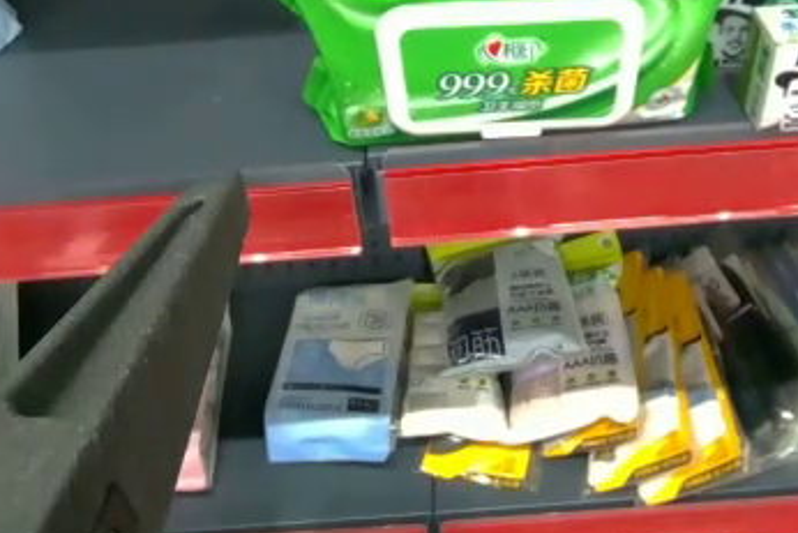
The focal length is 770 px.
Does the tall pale blue wipes pack at pixel (333, 388) come in narrower than 200 mm? Format: JSON
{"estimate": true}
Is the green wipes pack at pixel (508, 17) farther from the camera or closer to it than the tall pale blue wipes pack at pixel (333, 388)? Format: JSON
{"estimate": "closer"}
Getting the green wipes pack at pixel (508, 17) to the tall pale blue wipes pack at pixel (333, 388) means moving it which way on screen, right or left? Format: JSON
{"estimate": "left"}
To reach the green wipes pack at pixel (508, 17), which vertical direction in the picture must the tall pale blue wipes pack at pixel (333, 388) travel? Format: JSON
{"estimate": "up"}
